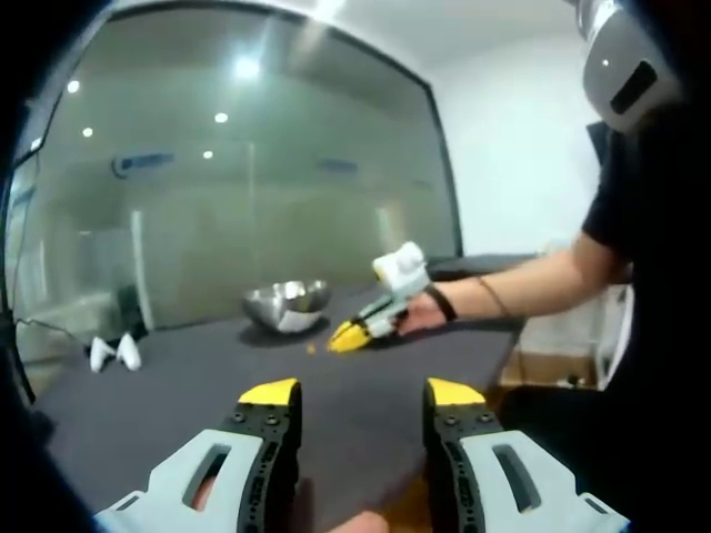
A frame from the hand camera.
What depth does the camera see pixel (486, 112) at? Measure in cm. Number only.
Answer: 126.0
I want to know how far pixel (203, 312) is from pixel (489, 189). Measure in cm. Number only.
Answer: 174.7
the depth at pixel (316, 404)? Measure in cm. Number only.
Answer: 22.5
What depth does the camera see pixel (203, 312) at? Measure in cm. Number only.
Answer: 62.9
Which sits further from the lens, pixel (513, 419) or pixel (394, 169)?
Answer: pixel (394, 169)
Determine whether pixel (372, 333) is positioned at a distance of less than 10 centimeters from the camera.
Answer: Nope.
